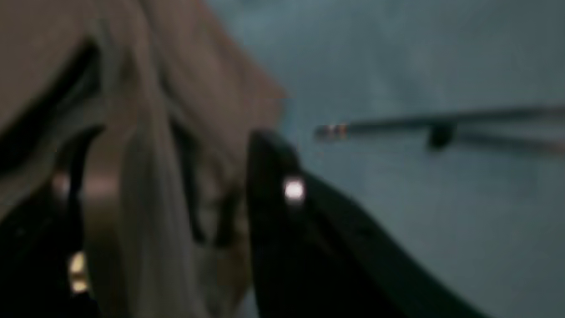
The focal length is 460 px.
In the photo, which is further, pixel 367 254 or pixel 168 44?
pixel 168 44

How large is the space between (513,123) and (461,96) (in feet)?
0.049

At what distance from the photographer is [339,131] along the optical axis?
5.61 inches

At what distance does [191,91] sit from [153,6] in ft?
0.090

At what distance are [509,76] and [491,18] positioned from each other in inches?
0.65

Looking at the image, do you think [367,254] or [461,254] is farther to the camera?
[461,254]

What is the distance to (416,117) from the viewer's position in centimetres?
14.1

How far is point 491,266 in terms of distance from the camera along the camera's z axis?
0.139 m

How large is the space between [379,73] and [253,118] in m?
0.040

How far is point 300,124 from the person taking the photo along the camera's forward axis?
0.143 m

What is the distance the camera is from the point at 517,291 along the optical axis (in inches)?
5.43

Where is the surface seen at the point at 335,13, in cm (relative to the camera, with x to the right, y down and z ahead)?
(1.5, -4.3, 14.4)

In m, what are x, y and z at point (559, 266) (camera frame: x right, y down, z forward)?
(0.073, 0.029, 0.138)

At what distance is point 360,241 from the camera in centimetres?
7.9

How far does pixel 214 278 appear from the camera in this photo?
5.08 inches

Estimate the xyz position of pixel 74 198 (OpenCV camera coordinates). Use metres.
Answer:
(-0.039, 0.007, 0.080)

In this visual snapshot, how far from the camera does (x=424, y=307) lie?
0.066 metres

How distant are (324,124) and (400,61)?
27 millimetres

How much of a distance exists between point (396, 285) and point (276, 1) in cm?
10.2

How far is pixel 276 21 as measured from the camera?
0.145 metres

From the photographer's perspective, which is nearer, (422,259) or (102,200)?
(102,200)
